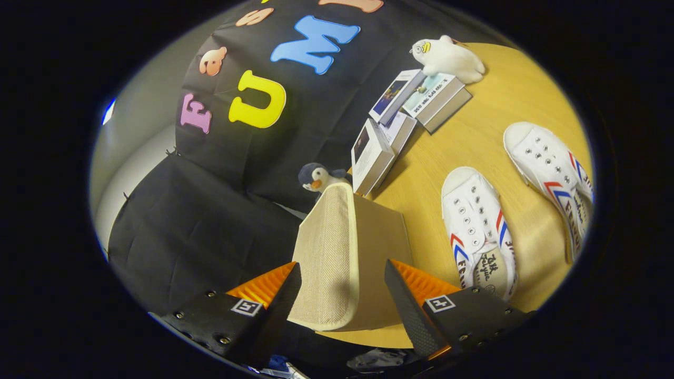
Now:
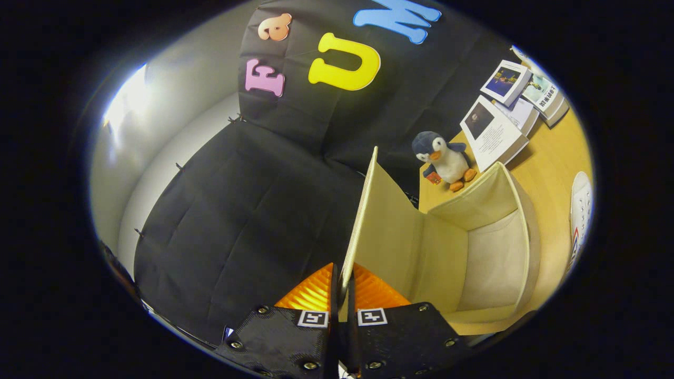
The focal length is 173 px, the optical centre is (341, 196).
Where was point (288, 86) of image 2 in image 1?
[213, 123]
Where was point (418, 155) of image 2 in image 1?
[303, 185]
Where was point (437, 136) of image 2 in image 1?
[318, 166]
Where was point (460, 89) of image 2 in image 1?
[357, 114]
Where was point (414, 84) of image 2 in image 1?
[314, 118]
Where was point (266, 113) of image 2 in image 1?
[196, 149]
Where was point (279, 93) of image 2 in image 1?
[206, 130]
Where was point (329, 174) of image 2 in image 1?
[248, 206]
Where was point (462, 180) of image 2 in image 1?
hidden
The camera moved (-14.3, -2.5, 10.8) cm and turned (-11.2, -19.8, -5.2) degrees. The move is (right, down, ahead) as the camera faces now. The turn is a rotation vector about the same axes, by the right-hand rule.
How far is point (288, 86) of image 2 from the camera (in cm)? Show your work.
Match in image 1: (213, 123)
Lens distortion: too large to triangulate
Depth ≈ 70.7 cm
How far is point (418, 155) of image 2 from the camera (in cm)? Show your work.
Match in image 1: (303, 185)
Lens distortion: too large to triangulate
Depth ≈ 45.3 cm
